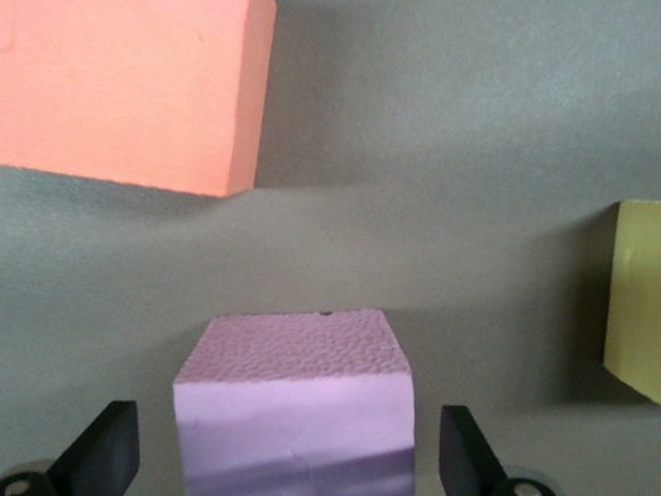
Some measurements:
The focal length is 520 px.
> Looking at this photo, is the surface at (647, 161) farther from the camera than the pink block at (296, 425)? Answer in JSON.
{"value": true}
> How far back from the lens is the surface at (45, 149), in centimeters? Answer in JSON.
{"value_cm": 11.7}
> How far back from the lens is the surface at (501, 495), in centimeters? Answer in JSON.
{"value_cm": 10.6}
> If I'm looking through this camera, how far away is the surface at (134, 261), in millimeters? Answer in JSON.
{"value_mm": 180}
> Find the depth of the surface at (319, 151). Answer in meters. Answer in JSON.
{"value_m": 0.178}
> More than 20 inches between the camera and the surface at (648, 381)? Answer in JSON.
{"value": false}
